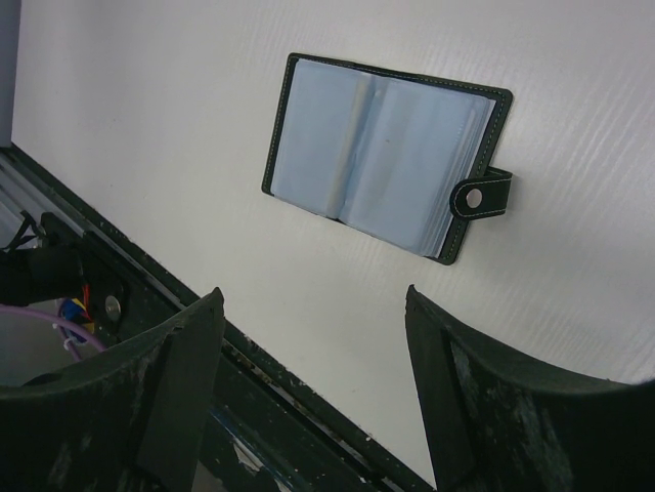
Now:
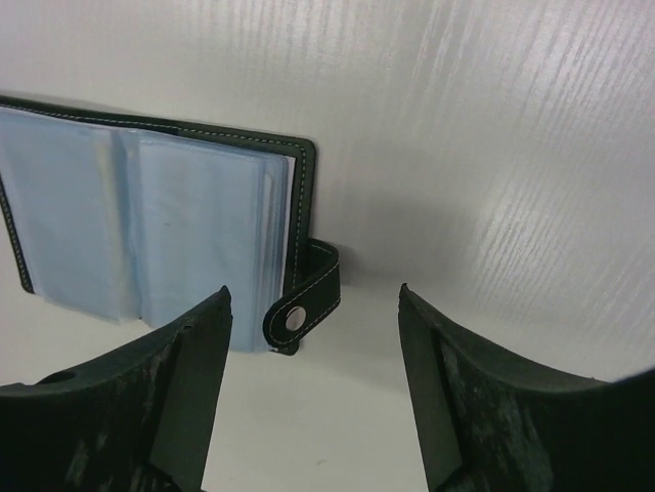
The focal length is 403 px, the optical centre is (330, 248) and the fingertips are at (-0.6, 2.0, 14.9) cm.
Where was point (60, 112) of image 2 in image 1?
[343, 64]
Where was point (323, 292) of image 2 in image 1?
[496, 193]
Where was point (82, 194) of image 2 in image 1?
[336, 116]
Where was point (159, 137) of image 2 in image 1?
[402, 82]
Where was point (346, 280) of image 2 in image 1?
[512, 201]
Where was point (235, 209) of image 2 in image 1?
[442, 132]
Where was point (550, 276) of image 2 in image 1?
out of view
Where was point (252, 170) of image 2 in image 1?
[462, 105]
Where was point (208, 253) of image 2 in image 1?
[410, 164]
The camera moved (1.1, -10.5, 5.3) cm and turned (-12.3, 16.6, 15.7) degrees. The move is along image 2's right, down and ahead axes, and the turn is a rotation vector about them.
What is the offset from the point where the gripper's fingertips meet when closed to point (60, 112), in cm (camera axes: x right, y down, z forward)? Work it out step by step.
In image 1: (343, 64)
Lens distortion: small
Corrected for the turn = (343, 64) rotated by (12.3, -16.6, -15.7) degrees = (143, -46)
Shift in y = -46 - 112 = -158 px
Pixels from centre = -46 - 248 = -294 px
Depth = (focal length · move down - pixels from centre · move ahead) / shift = (403 · (-10.5) - (-294) · 5.3) / (-158) = (-4231.5 - (-1558.2)) / (-158) = -2673.3 / (-158) = 16.9 cm
Right of the camera ≈ -11.5 cm
Down from the camera ≈ -5.8 cm
From the fingertips = (right, down, depth) - fingertips = (-11.5, -5.8, 16.9) - (-0.6, 2.0, 14.9) = (-10.9, -7.8, 2.0) cm
Would closing now pinch that exact spot? no
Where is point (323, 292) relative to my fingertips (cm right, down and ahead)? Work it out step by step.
In image 1: (496, 193)
Lens distortion: small
Corrected for the turn = (496, 193) rotated by (12.3, -16.6, -15.7) degrees = (346, 80)
Shift in y = 80 - 292 = -212 px
Pixels from centre = 80 - 248 = -168 px
Depth = (focal length · move down - pixels from centre · move ahead) / shift = (403 · (-10.5) - (-168) · 5.3) / (-212) = (-4231.5 - (-890.4)) / (-212) = -3341.1 / (-212) = 15.8 cm
Right of the camera = (x - centre x) · depth / focal length = (323 - 330) · 15.8 / 403 = -0.3 cm
Down from the camera = (y - centre y) · depth / focal length = (292 - 248) · 15.8 / 403 = 1.7 cm
From the fingertips = (right, down, depth) - fingertips = (-0.3, 1.7, 15.8) - (-0.6, 2.0, 14.9) = (0.3, -0.3, 0.9) cm
Would closing now pinch that exact spot? maybe
